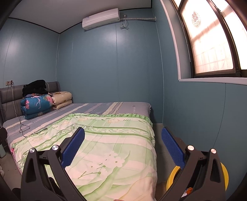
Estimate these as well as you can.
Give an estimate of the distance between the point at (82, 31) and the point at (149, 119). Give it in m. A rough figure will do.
That's roughly 2.50 m.
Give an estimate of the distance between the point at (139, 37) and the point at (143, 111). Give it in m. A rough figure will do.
That's roughly 1.46 m.
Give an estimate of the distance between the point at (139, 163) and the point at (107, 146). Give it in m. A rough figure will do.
That's roughly 0.22 m.
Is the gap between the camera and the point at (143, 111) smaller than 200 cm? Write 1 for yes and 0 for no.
1
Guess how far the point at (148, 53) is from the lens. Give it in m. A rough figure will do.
It's about 1.61 m away.
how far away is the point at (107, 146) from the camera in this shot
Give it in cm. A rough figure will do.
Its depth is about 49 cm.
